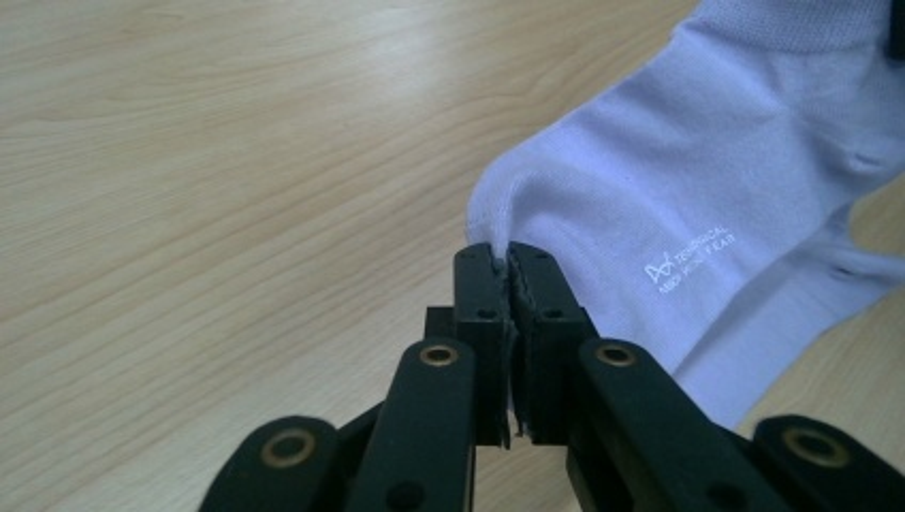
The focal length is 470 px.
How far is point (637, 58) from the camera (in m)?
0.294
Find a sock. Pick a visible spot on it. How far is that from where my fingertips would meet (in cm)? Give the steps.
Where the fingertips would meet: pixel (494, 264), depth ≈ 11.2 cm
Sock: pixel (684, 180), depth ≈ 15.1 cm
Forward = object depth - fingertip depth = 15.1 - 11.2 = 3.9 cm
Right of the fingertips ≈ 6.6 cm
Down from the fingertips ≈ -2.7 cm
Total distance = sqrt(forward^2 + right^2 + down^2) = sqrt(3.9^2 + 6.6^2 + (-2.7)^2) = 8.1 cm
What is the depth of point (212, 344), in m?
0.175
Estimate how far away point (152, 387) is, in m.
0.165
